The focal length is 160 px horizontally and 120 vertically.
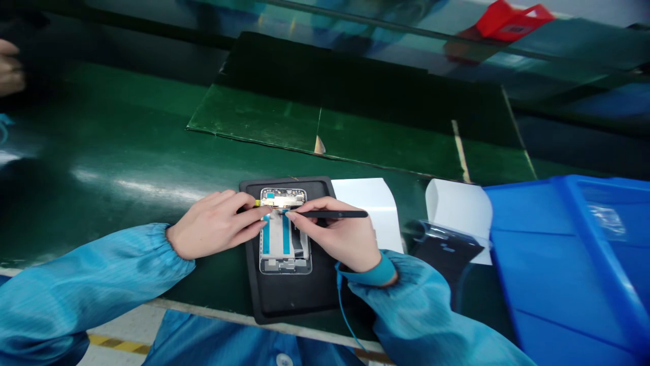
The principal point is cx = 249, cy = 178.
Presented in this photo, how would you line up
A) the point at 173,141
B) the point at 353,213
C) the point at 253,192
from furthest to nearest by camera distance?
the point at 173,141 > the point at 253,192 > the point at 353,213

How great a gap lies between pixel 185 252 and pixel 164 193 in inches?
5.27

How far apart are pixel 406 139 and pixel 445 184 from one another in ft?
0.427

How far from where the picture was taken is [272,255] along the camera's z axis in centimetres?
23.5

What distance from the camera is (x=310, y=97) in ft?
1.140

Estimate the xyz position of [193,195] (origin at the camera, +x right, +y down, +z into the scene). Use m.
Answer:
(-0.094, 0.037, 0.271)

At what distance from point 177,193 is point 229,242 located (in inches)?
5.56

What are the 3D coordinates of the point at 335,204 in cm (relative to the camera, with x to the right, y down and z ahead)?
(10.8, 4.1, 20.1)

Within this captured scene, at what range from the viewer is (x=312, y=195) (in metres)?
0.270

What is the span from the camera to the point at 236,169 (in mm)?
292

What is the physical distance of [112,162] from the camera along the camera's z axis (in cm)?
28.0

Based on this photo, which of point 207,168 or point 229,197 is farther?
point 207,168

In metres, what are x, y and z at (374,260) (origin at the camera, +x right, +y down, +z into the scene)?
(0.140, 0.120, 0.179)

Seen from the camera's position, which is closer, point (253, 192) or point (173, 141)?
point (253, 192)

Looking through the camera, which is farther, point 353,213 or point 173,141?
point 173,141

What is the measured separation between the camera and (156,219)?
0.254 meters

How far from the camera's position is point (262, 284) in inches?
8.85

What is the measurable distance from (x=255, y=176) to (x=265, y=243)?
14.2 centimetres

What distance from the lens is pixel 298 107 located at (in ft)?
1.114

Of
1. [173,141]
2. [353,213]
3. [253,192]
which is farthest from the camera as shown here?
[173,141]

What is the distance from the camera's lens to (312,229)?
201 mm

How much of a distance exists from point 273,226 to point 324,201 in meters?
0.094

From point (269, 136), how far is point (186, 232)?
0.821 ft
